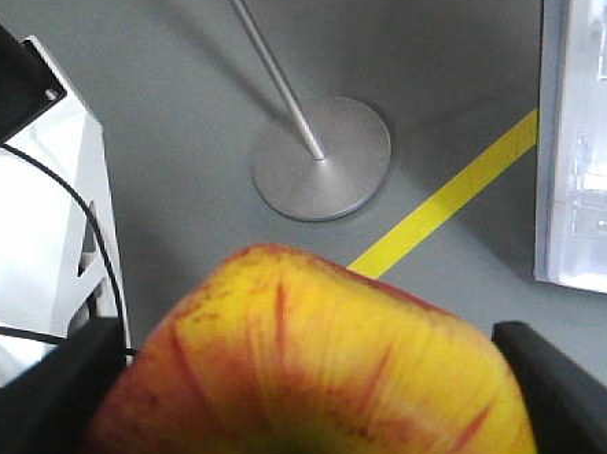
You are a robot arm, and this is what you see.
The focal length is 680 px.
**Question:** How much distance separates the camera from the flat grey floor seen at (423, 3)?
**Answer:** 1.368 m

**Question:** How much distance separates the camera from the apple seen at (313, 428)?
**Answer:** 0.090 m

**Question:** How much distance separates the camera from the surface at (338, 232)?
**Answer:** 1.199 m

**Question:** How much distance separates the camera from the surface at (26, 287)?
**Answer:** 0.517 m

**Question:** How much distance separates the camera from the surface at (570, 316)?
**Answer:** 1.014 m

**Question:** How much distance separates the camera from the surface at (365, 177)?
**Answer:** 1.216 m

